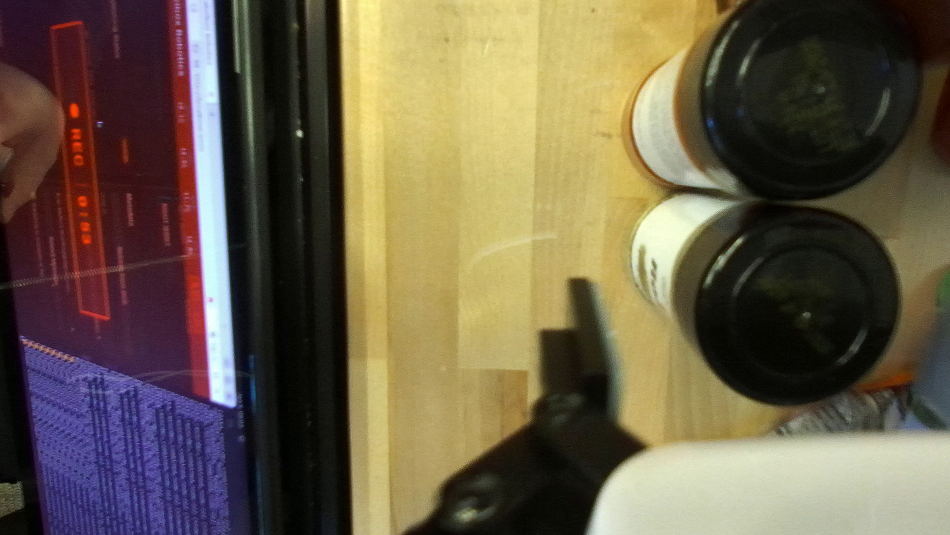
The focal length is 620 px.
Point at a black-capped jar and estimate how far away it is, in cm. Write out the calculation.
Location: (790, 301)
Edges: (750, 397), (773, 204)
Apparent span = sqrt((773 - 750)^2 + (397 - 204)^2) = 194 px
True span: about 4.3 cm
Depth = focal length * true span / apparent span = 620 * 4.3 / 194 = 13.7 cm
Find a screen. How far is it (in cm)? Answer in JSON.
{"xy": [131, 459], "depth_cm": 28.0}
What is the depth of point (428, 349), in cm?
24.6
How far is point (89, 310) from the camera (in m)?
0.281
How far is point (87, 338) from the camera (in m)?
0.286
